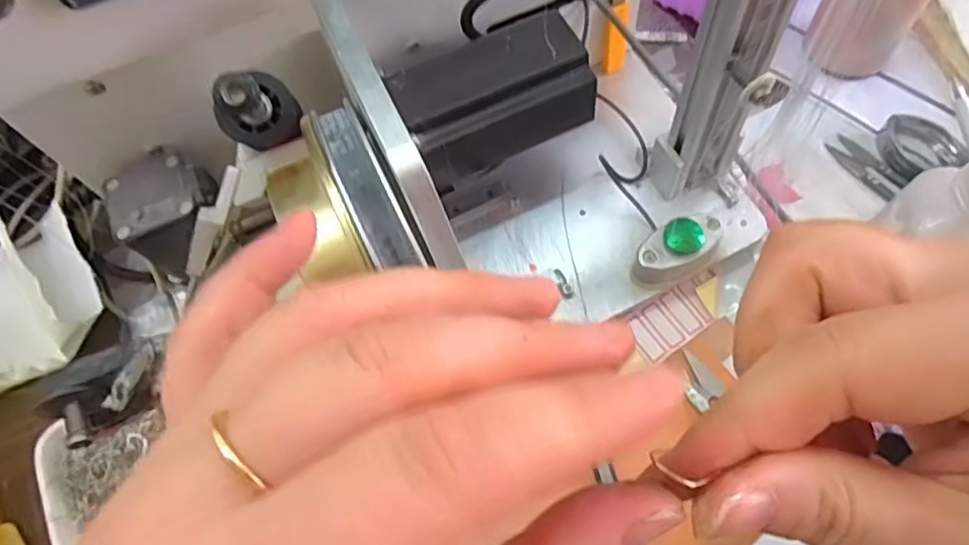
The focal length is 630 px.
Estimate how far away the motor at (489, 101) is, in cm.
35.1
